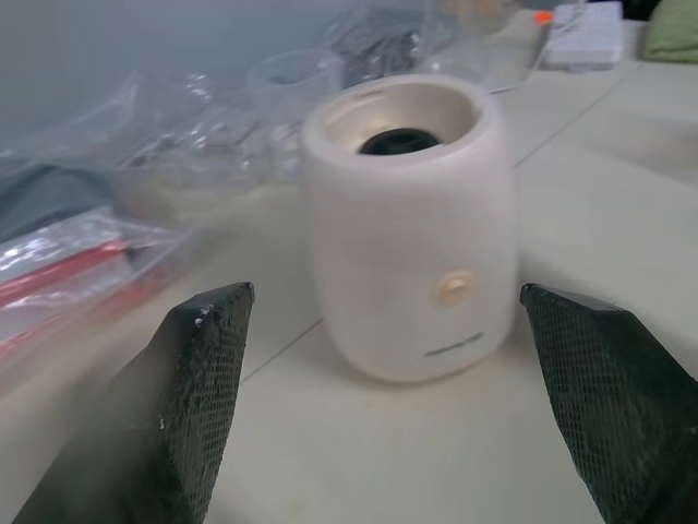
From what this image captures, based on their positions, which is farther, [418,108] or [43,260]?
[43,260]

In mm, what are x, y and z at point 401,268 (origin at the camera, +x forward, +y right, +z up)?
(219, 28, -3)

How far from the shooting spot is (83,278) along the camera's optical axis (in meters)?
0.349

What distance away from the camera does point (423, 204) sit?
19.8cm

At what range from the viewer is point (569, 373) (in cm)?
8.0

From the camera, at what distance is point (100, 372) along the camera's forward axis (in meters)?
0.328

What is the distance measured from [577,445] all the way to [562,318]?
2.3 centimetres

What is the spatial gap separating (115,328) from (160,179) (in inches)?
6.57

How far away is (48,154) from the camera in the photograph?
42.8cm

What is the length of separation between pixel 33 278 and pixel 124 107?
220 millimetres

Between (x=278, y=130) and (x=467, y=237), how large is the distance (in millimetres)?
330

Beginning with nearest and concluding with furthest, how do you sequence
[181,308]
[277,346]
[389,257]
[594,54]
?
1. [181,308]
2. [389,257]
3. [277,346]
4. [594,54]

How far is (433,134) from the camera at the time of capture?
0.240m

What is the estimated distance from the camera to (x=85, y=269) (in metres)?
0.352

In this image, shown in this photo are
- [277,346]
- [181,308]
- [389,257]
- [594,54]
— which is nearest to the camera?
[181,308]

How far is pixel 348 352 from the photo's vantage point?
278 mm

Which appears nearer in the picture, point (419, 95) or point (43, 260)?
point (419, 95)

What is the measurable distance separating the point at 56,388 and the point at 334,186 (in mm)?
279

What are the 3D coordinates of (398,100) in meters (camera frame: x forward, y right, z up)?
(0.251, 0.031, 0.095)

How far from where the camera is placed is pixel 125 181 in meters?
0.441

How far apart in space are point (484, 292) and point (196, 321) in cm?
20.2

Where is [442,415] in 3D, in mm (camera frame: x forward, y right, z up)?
(255, 57, -91)

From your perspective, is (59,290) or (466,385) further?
(59,290)
